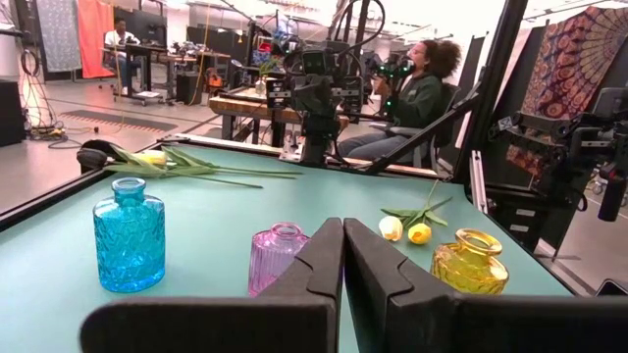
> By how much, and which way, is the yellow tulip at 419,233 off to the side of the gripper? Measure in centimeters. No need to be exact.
15 to the right
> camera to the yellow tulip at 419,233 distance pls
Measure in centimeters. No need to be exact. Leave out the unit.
49
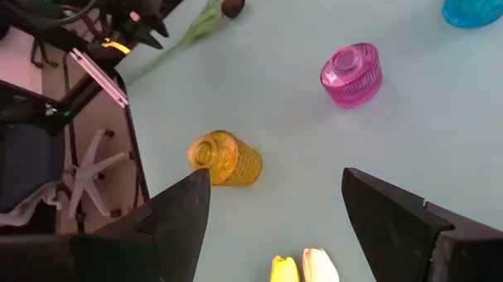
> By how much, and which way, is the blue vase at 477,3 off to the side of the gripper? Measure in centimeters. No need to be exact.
22 to the right
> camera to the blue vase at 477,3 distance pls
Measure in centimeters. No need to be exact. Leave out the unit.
28
